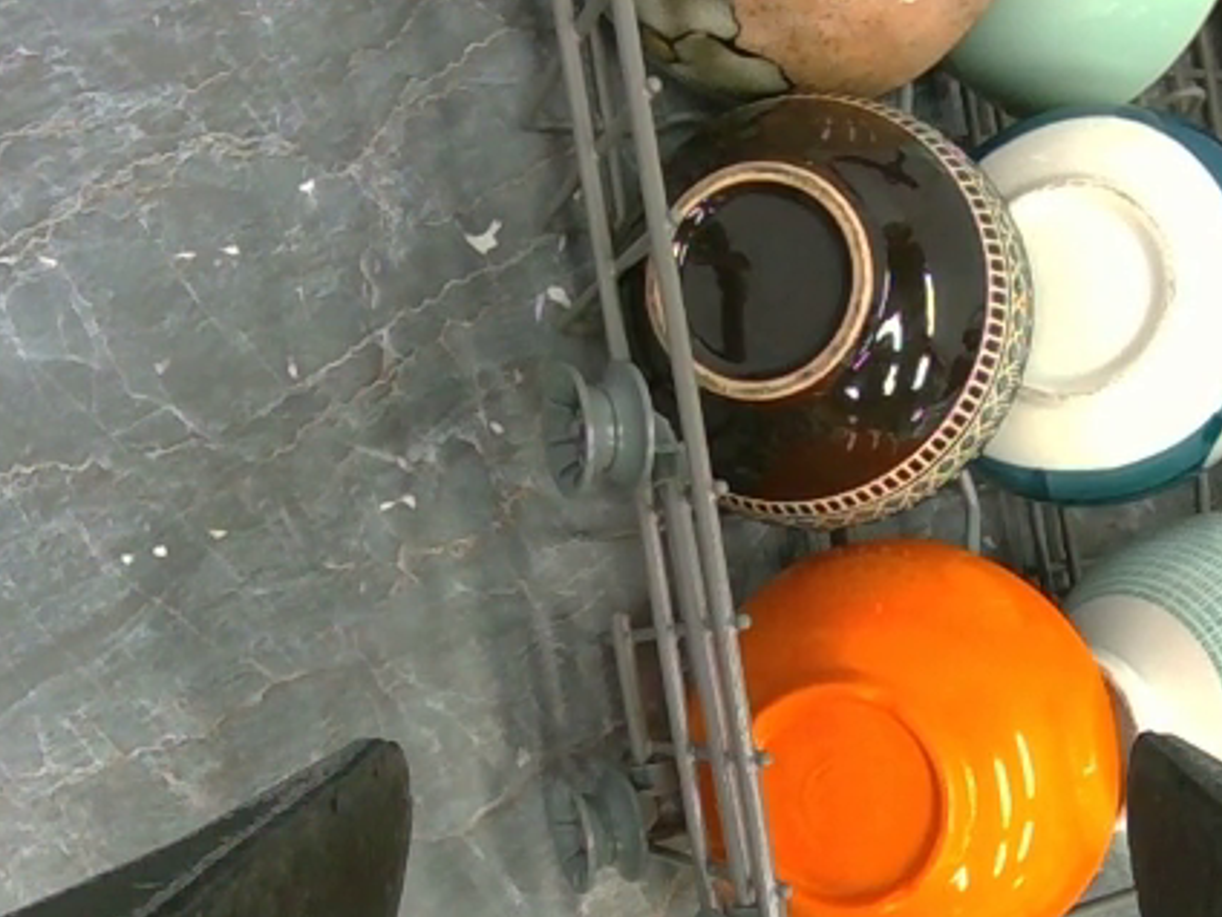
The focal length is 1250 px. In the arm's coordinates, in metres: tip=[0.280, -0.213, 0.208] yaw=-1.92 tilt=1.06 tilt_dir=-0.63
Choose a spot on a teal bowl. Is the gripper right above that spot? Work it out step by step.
Teal bowl: pixel (1085, 33)
Spot straight below the gripper: (429, 754)
Offset right in the picture ≈ 0.142 m
Offset up in the picture ≈ 0.186 m
Picture right, in the arm's axes = (cos(yaw), sin(yaw)) = (cos(-1.92), sin(-1.92)) = (-0.342, -0.940)
Picture up, in the arm's axes = (-sin(yaw), cos(yaw)) = (0.940, -0.342)
Move = offset right · picture right + offset up · picture up = 0.142 · (-0.342, -0.940) + 0.186 · (0.940, -0.342) = (0.126, -0.197) m
Goal = tip + move = (0.280, -0.213) + (0.126, -0.197) = (0.406, -0.410) m
Distance to move = √(0.126² + (-0.197)²) = 0.234 m
Lined up (within 0.02 m)? 0.234 ≥ 0.02, so no
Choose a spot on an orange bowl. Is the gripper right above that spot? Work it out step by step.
Orange bowl: pixel (932, 710)
Spot straight below the gripper: (429, 754)
Offset right in the picture ≈ 0.097 m
Offset up in the picture ≈ 0.010 m
Picture right, in the arm's axes = (cos(yaw), sin(yaw)) = (cos(-1.92), sin(-1.92)) = (-0.342, -0.940)
Picture up, in the arm's axes = (-sin(yaw), cos(yaw)) = (0.940, -0.342)
Move = offset right · picture right + offset up · picture up = 0.097 · (-0.342, -0.940) + 0.010 · (0.940, -0.342) = (-0.024, -0.095) m
Goal = tip + move = (0.280, -0.213) + (-0.024, -0.095) = (0.256, -0.308) m
Distance to move = √((-0.024)² + (-0.095)²) = 0.098 m
Lined up (within 0.02 m)? 0.098 ≥ 0.02, so no
